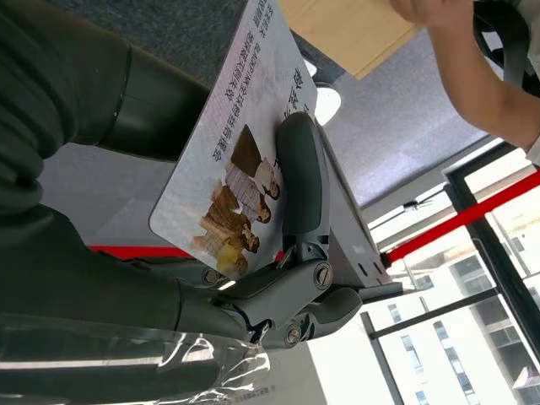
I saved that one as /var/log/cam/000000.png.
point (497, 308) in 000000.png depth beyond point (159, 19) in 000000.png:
1.8 metres
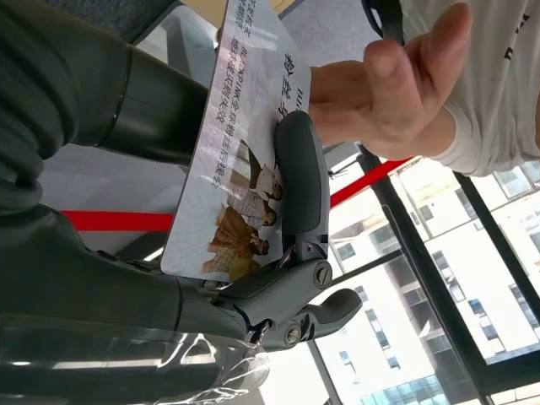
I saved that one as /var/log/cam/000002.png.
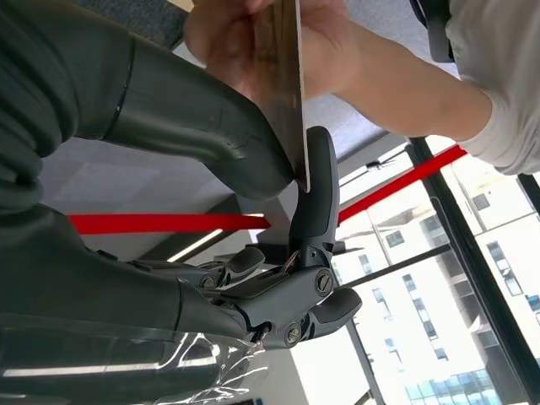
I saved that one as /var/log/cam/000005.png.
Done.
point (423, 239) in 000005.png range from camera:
3.5 metres
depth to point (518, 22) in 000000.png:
0.7 metres
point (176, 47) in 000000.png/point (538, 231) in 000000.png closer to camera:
point (176, 47) in 000000.png
